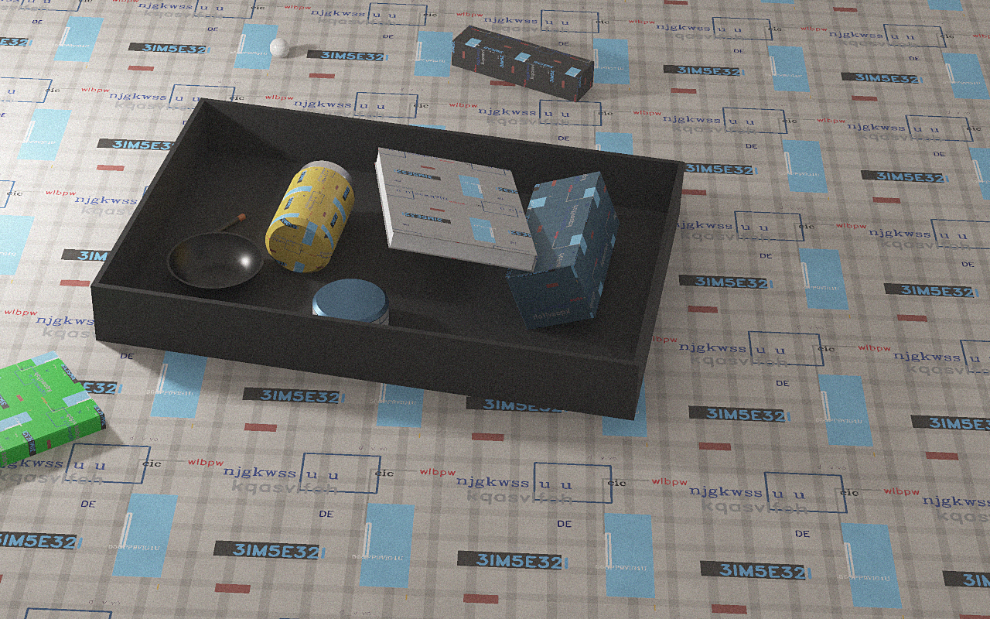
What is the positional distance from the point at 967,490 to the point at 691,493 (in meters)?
0.287

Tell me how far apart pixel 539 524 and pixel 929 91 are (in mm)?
1013

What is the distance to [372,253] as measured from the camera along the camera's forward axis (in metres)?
2.490

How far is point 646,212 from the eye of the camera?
101.45 inches

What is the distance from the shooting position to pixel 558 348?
2358 millimetres

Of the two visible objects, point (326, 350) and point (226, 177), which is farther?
point (226, 177)

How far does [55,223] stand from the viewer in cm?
252.3

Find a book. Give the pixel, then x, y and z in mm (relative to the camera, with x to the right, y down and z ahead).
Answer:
(453,210), at (-46, -111, 2385)

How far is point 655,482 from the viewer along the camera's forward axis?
86.24 inches

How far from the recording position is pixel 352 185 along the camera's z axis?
98.86 inches

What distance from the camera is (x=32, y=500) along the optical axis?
2138mm

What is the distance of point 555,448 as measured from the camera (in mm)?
2228

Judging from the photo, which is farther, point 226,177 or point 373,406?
point 226,177

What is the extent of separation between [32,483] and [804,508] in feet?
2.575

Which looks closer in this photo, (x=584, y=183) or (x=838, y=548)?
(x=838, y=548)

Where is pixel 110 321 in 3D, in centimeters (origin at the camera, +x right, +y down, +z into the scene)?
(-42.0, 1.3, 232.7)

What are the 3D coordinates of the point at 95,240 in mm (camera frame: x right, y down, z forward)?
(-469, -81, 2498)

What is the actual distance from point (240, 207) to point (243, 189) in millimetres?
40
